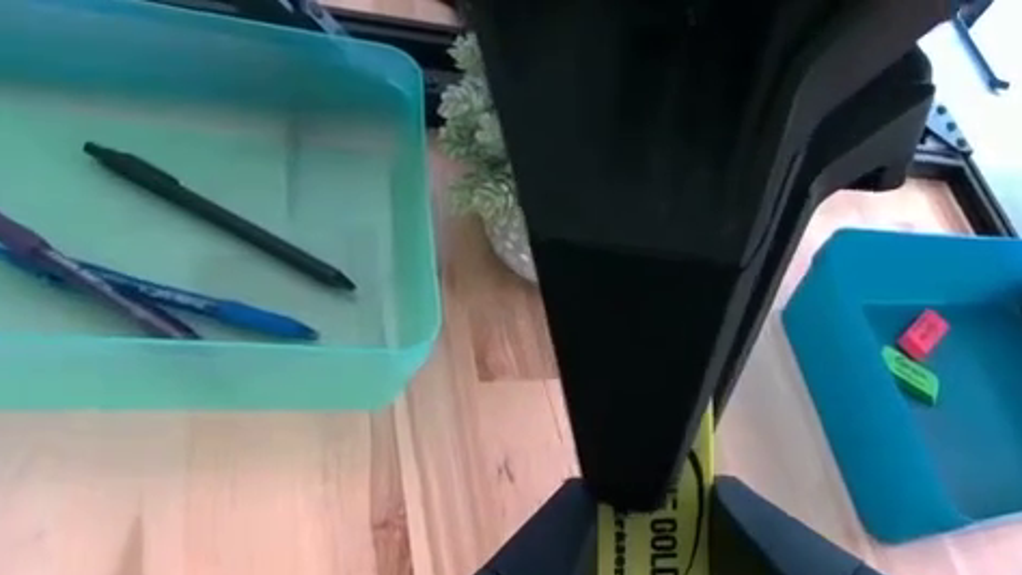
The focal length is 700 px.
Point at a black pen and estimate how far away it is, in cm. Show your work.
Pixel: (121, 162)
Endpoints: (87, 145), (354, 286)
Size in pixels = sqrt((354 - 87)^2 + (286 - 145)^2) = 302 px
Real size: about 14.5 cm
Depth = focal length * real size / size in pixels = 700 * 14.5 / 302 = 33.6 cm
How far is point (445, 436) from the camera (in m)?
0.340
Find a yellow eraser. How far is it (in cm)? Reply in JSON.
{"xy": [654, 545], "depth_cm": 9.9}
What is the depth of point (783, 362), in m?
0.444
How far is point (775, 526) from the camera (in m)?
0.087
